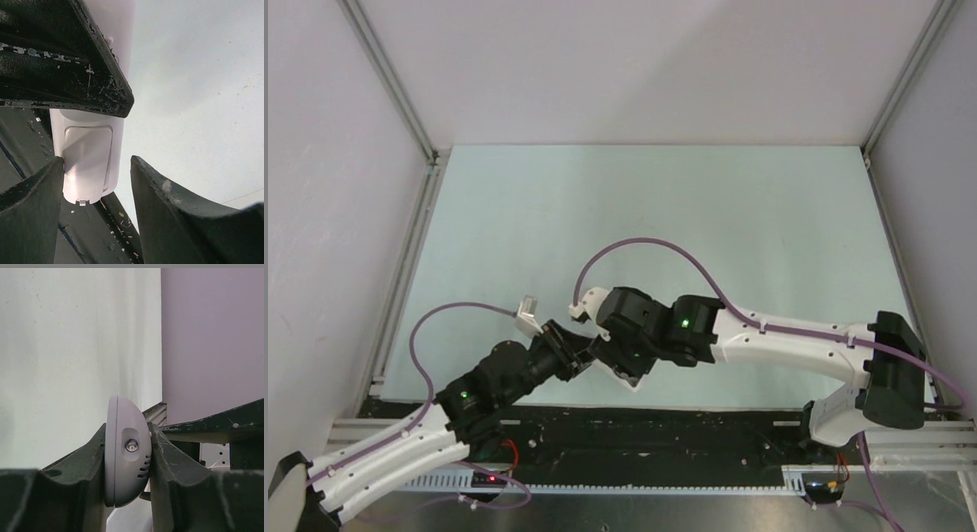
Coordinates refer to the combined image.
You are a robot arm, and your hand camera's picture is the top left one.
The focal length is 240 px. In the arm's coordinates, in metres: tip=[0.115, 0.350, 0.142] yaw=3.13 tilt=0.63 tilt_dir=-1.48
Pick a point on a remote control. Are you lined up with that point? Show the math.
Remote control: at (88, 159)
Going straight down, the gripper lands at: (96, 160)
Error right in the image ~ -0.005 m
Error up in the image ~ 0.000 m
Image right, in the arm's axes = (cos(yaw), sin(yaw)) = (cos(3.13), sin(3.13)) = (-1.000, 0.012)
Image up, in the arm's axes = (-sin(yaw), cos(yaw)) = (-0.012, -1.000)
Move = error right * image right + error up * image up = -0.005 * (-1.000, 0.012) + 0.000 * (-0.012, -1.000) = (0.005, 0.000) m
Goal = tip + move = (0.115, 0.350) + (0.005, 0.000) = (0.120, 0.350) m
Distance to move = sqrt(0.005**2 + 0.000**2) = 0.005 m
Lined up (within 0.02 m)? 0.005 < 0.02, so yes
